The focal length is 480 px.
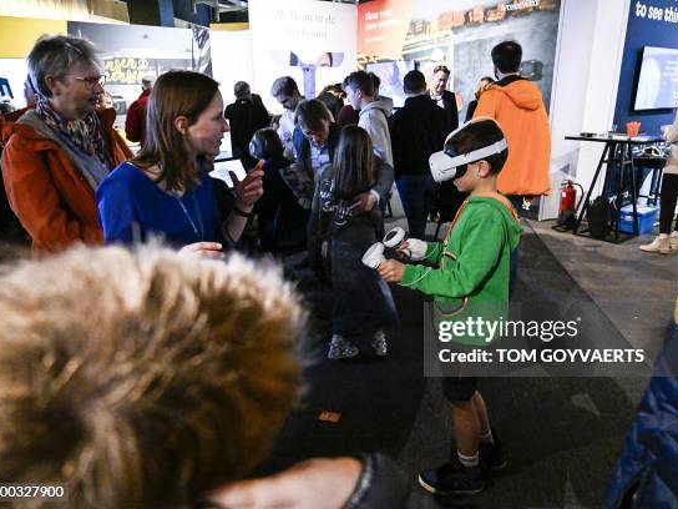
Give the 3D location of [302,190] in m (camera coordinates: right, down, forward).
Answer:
(-0.26, -0.45, 3.40)

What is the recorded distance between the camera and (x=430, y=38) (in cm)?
730

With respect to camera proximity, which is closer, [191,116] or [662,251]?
[191,116]

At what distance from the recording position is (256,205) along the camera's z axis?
3524mm

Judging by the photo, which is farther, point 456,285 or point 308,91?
point 308,91

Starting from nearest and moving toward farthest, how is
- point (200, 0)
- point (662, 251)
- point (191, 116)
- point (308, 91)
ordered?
point (191, 116) → point (662, 251) → point (308, 91) → point (200, 0)

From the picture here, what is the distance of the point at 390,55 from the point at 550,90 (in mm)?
3316

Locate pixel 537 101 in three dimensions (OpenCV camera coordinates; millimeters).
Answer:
(1439, -1105, 3457)

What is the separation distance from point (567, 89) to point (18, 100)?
655cm

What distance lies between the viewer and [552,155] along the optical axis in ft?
18.7

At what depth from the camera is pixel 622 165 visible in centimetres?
496

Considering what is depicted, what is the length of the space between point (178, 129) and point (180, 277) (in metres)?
1.09

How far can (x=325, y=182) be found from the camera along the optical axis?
2.81m

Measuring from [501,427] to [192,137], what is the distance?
190 centimetres

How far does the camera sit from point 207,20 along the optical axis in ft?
48.7

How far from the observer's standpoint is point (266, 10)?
6.50 meters

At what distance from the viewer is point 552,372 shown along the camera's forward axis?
2.74 meters

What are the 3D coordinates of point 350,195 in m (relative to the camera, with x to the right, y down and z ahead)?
(0.07, -0.33, 2.73)

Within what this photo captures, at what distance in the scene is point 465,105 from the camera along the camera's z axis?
22.6 ft

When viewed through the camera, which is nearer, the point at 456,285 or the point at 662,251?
the point at 456,285

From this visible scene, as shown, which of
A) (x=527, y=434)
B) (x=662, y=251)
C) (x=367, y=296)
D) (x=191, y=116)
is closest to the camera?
(x=191, y=116)

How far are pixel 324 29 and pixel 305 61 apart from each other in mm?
779

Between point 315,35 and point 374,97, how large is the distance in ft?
12.0
